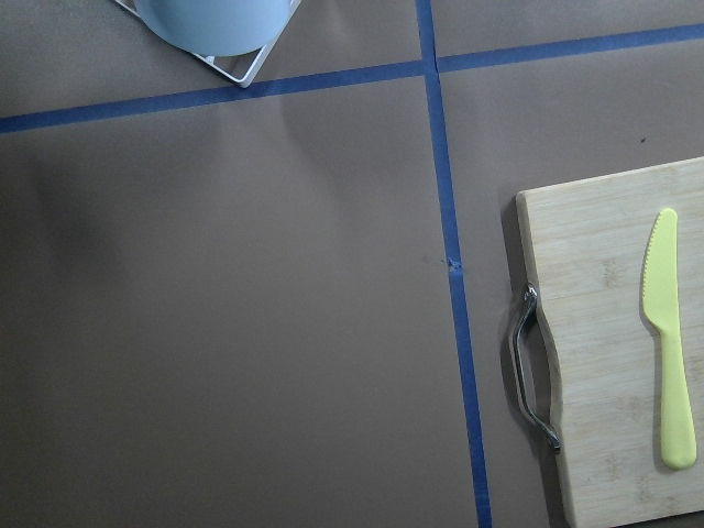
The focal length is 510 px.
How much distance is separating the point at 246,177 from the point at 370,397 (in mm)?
164

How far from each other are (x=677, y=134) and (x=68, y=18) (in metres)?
0.396

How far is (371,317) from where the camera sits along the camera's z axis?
1.097 feet

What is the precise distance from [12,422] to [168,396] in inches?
3.99

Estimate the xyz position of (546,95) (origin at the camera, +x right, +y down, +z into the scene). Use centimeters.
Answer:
(12.5, -11.1, 33.0)

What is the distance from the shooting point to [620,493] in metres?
0.333

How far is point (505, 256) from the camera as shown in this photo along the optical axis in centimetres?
33.5

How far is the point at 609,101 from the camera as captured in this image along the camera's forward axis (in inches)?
13.06

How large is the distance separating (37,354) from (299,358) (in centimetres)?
16.7

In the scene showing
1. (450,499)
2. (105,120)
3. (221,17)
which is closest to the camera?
(221,17)

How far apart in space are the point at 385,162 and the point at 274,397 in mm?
169

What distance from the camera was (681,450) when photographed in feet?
1.074

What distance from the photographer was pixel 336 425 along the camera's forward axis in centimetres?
33.7

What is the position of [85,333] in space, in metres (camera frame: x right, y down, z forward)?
(-0.171, 0.043, 0.327)

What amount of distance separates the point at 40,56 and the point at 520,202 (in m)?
0.315

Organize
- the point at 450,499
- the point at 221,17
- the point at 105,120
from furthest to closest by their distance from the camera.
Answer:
the point at 450,499 > the point at 105,120 > the point at 221,17

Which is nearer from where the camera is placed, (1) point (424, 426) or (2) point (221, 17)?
(2) point (221, 17)

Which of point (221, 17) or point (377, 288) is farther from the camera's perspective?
point (377, 288)

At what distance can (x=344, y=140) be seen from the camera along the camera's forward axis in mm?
328

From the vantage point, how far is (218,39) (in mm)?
225

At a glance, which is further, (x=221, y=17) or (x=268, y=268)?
(x=268, y=268)

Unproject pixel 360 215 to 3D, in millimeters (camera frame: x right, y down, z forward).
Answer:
(5, -34, 330)

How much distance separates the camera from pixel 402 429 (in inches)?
13.36
